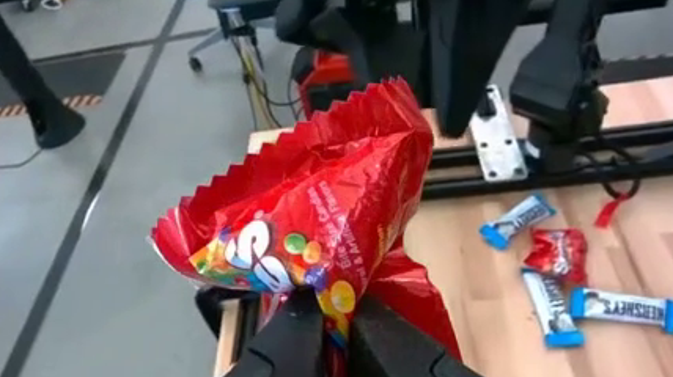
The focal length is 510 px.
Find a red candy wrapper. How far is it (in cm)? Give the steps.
Pixel: (555, 256)
Endpoints: (529, 254), (585, 257)
Apparent span = √((585 - 529)² + (257 - 254)²) = 56 px
Actual span ≈ 6.0 cm
Distance from the camera = focal length × actual span / apparent span = 510 × 6.0 / 56 = 54.6 cm
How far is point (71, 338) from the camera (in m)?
1.707
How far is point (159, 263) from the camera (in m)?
1.848
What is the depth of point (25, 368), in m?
1.673
